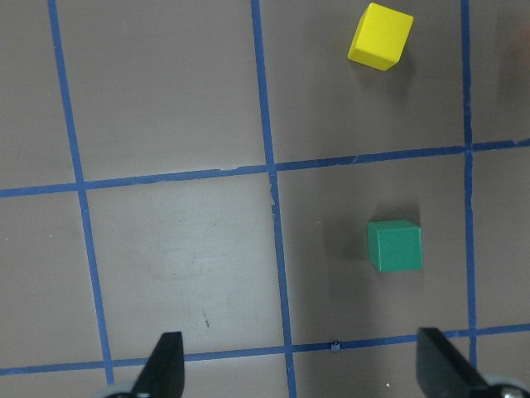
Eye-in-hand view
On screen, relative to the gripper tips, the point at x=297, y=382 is lower.
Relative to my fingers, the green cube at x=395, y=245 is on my right.
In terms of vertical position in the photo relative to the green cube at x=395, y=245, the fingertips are further down.
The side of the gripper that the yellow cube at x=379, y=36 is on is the right.
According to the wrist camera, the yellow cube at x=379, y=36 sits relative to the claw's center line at 20 cm up.
